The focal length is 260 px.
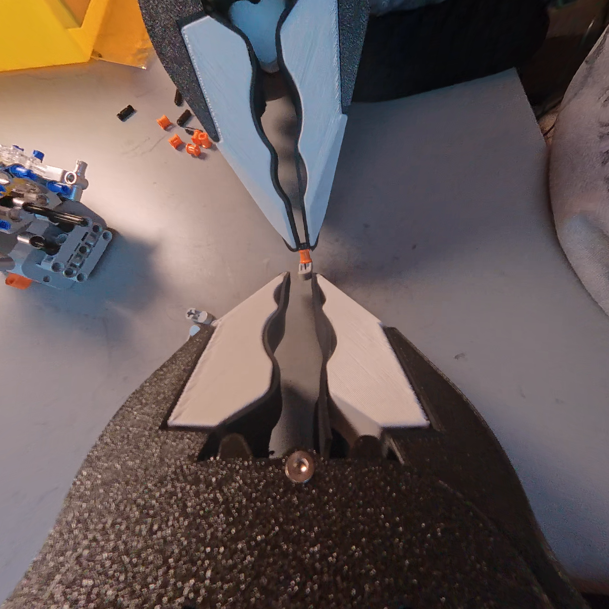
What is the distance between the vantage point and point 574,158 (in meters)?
0.153

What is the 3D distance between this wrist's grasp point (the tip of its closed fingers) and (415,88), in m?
0.182

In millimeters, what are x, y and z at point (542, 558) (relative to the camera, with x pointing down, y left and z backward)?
(44, -41, -44)

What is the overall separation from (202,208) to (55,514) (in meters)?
0.199

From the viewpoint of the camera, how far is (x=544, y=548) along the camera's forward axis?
1.86 inches

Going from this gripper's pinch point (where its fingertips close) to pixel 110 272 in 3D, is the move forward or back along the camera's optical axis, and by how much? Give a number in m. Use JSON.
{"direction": "forward", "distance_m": 0.025}

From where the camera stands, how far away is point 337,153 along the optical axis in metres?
0.127

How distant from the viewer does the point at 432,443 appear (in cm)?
6.0

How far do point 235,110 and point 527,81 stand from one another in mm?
248

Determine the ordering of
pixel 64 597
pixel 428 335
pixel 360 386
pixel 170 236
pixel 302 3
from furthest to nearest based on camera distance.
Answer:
pixel 170 236, pixel 428 335, pixel 302 3, pixel 360 386, pixel 64 597

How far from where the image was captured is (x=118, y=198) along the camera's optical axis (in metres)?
0.196

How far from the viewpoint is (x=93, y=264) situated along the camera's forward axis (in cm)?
17.4

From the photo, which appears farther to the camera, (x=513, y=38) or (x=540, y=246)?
(x=513, y=38)

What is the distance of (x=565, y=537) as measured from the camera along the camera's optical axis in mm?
119

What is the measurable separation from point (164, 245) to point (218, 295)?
0.058 meters

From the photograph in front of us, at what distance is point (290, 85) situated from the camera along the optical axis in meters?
0.118

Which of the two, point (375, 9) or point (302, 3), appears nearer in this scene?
point (302, 3)

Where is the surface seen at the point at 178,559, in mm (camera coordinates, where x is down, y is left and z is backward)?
(40, 20, -41)

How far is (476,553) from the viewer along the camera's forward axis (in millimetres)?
41

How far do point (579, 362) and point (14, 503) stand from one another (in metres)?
0.318

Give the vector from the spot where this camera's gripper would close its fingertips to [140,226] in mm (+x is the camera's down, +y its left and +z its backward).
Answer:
(-43, 120, -34)

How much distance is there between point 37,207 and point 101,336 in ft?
0.257

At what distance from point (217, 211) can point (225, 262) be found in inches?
1.67

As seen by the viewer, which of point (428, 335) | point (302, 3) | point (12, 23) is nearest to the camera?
point (302, 3)

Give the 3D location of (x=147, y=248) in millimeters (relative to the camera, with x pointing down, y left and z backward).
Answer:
(-39, 112, -181)

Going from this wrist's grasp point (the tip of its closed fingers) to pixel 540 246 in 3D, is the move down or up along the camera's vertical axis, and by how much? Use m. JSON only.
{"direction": "up", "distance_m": 0.022}
